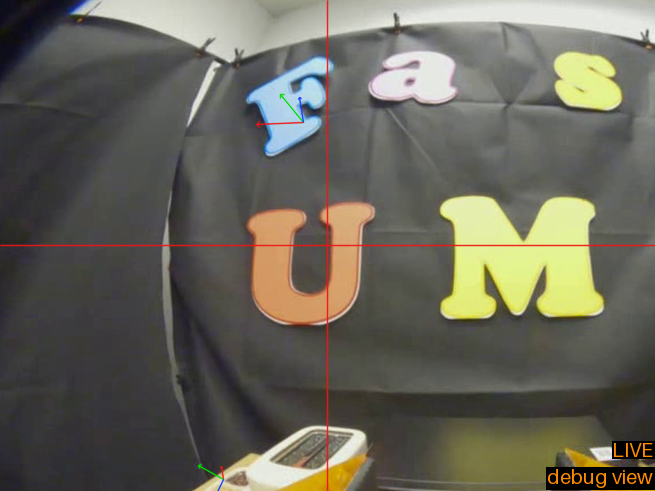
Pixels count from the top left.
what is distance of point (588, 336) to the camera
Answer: 58 centimeters
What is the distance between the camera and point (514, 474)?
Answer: 27 centimeters
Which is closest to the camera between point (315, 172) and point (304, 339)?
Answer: Point (304, 339)
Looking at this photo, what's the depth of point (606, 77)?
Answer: 78 centimeters
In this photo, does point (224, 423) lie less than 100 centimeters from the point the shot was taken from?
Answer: Yes
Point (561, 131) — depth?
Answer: 77 centimeters
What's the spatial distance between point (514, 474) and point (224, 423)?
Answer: 75 centimeters
